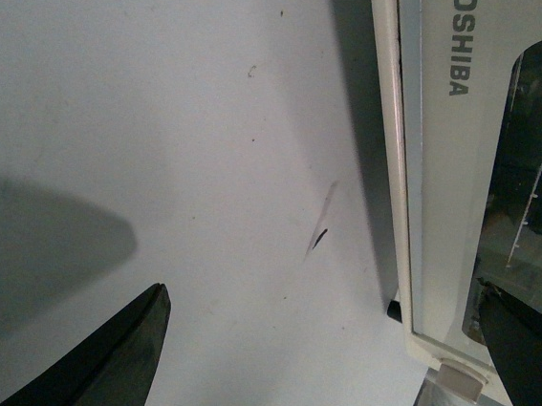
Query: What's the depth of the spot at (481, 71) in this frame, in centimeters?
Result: That's 11.5 cm.
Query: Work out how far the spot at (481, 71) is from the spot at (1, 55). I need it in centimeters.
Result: I'd say 12.3 cm.
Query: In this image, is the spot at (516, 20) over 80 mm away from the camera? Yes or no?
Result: Yes
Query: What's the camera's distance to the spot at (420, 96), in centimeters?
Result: The camera is 13.1 cm from the spot at (420, 96).
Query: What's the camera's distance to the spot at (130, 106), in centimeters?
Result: Around 9.3 cm.
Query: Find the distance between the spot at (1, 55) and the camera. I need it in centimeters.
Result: About 7.2 cm.
